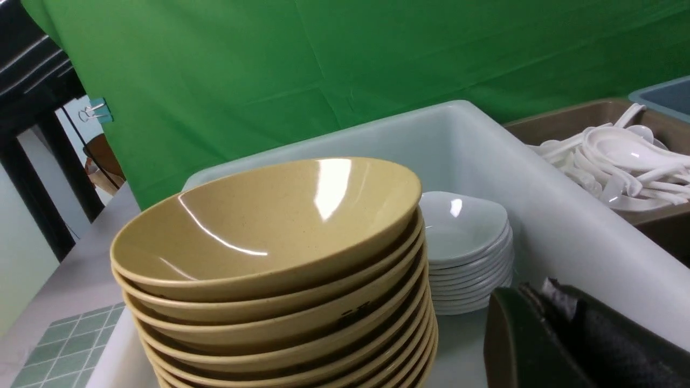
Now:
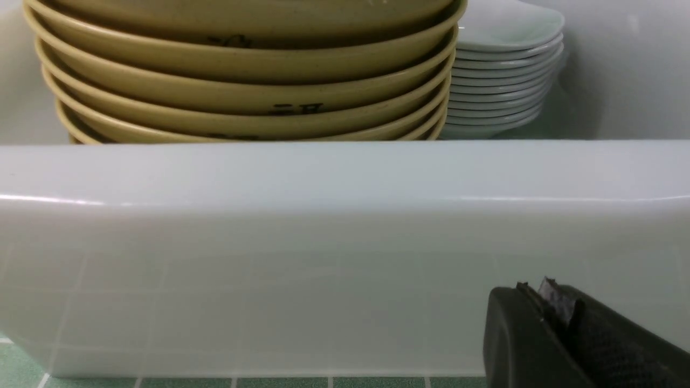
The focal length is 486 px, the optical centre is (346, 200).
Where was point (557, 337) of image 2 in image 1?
on the gripper
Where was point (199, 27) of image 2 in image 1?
[276, 373]
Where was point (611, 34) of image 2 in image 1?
[541, 224]
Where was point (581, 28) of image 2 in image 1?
[522, 213]
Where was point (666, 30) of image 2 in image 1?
[573, 231]
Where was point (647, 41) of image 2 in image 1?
[564, 236]
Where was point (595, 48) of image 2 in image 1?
[536, 231]
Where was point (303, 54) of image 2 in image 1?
[338, 369]
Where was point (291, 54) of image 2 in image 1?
[332, 372]
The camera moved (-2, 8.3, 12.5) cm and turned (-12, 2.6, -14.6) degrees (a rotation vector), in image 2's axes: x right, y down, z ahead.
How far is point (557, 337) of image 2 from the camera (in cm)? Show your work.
Match in image 1: it moves with the camera, so can't triangulate
Depth by eye ~ 9.3 cm
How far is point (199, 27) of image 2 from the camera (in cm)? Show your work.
Match in image 1: (276, 373)
Lens distortion: small
With the camera's turn undone = (276, 373) rotated by (12, -2.6, 14.6) degrees = (230, 242)
Parallax in y = 242 - 27 = 215 px
Pixels from centre = 242 - 200 = 42 px
Depth = (focal length * move down - pixels from centre * move ahead) / parallax = (486 * 8.3 - 42 * 12.5) / 215 = (4033.8 - 525) / 215 = 3508.8 / 215 = 16.3 cm
